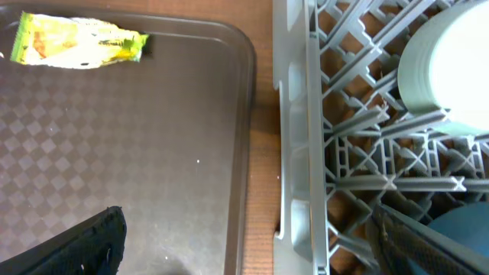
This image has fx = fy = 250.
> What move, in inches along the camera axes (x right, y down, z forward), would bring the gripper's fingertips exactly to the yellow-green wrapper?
(-7.1, -5.2, 6.5)
